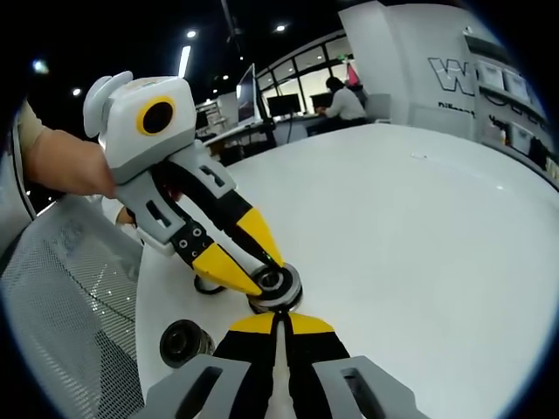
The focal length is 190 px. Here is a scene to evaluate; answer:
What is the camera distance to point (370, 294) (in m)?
0.118

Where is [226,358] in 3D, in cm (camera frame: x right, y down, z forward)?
(-2.3, 5.6, 5.8)

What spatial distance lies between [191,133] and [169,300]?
6.28 inches

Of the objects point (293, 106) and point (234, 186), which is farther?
point (293, 106)

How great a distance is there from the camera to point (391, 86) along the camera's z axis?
142.3 centimetres

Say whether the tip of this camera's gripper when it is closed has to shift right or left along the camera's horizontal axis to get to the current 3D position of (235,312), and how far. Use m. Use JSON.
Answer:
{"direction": "left", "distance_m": 0.041}

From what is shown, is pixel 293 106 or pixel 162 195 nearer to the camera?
pixel 162 195

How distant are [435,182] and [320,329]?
30.0cm

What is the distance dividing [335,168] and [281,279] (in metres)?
0.285

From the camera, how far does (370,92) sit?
65.37 inches

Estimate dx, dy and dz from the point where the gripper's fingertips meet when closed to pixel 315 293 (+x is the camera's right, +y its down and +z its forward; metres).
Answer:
(0.022, -0.006, 0.007)

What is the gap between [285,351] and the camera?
97 millimetres

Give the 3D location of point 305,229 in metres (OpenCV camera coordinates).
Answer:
(0.026, 0.009, 0.205)

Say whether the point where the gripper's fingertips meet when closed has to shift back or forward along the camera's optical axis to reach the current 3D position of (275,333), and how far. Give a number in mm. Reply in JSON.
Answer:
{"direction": "back", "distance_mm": 38}

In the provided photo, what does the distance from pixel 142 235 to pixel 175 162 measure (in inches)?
2.45

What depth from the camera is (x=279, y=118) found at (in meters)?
2.351

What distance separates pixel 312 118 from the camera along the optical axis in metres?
1.891

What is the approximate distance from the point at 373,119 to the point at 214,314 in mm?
2432

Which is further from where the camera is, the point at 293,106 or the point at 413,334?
the point at 293,106

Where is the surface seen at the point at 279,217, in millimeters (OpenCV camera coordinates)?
(-3, -5, 236)

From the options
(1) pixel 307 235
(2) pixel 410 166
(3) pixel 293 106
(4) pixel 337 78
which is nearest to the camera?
(1) pixel 307 235

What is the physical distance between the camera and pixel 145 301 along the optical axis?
0.505ft

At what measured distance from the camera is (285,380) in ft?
0.266

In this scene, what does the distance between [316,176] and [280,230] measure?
0.524ft

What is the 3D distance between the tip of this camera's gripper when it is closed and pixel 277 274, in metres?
0.025

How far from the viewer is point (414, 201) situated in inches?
7.76

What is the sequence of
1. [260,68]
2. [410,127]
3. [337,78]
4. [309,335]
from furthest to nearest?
[260,68] → [337,78] → [410,127] → [309,335]
